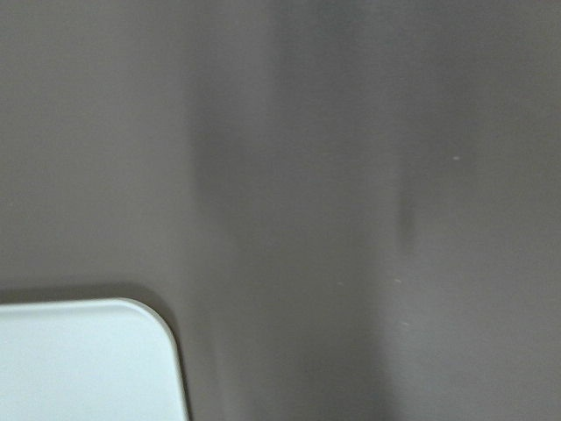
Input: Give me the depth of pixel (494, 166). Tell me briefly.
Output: The camera is 21.0 centimetres from pixel (494, 166).
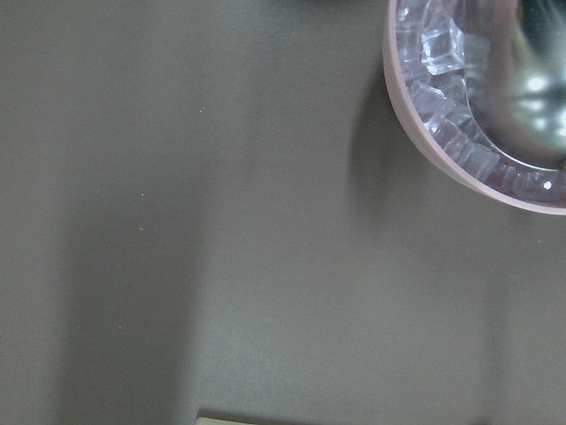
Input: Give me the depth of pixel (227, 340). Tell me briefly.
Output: The camera is 30.1 centimetres from pixel (227, 340).
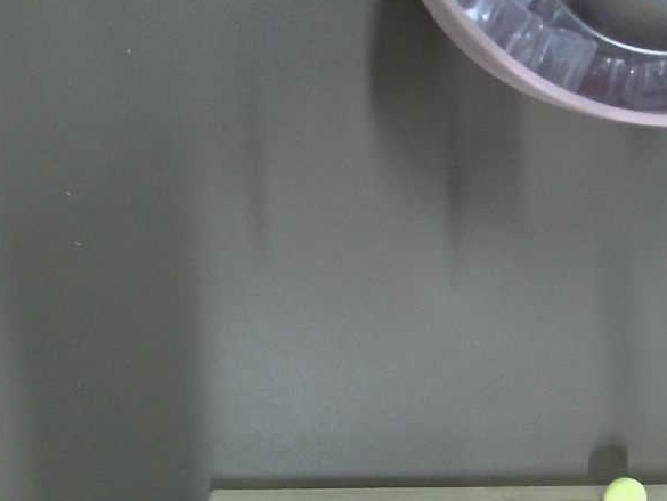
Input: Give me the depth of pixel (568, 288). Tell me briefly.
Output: The camera is 26.8 centimetres from pixel (568, 288).
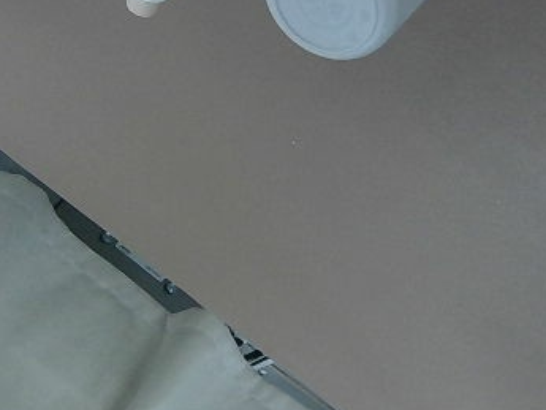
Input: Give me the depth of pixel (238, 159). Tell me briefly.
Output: The camera is 63.5 centimetres from pixel (238, 159).
